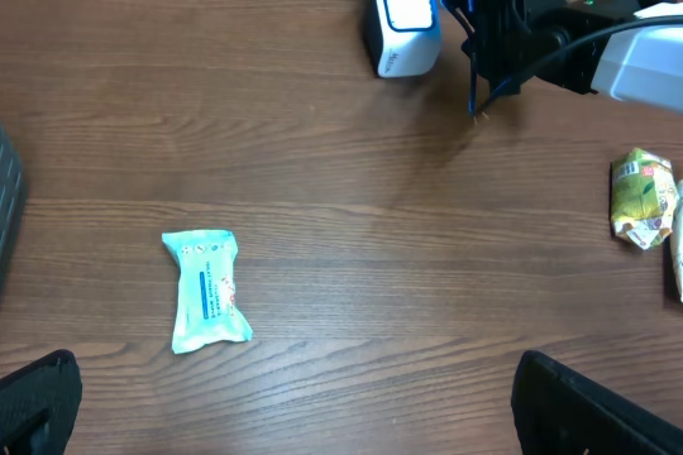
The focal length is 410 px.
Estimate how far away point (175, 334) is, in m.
0.394
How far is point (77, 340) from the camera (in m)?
0.408
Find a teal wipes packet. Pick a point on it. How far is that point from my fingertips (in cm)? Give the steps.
Where the fingertips would meet: at (285, 374), depth ≈ 9.5 cm
Teal wipes packet: at (210, 321), depth ≈ 39.8 cm
Forward = object depth - fingertip depth = 39.8 - 9.5 = 30.3 cm
Right of the fingertips ≈ -7.6 cm
Down from the fingertips ≈ 5.6 cm
Distance = √(forward² + right² + down²) = √(30.3² + (-7.6)² + 5.6²) = 31.7 cm
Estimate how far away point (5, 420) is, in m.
0.072
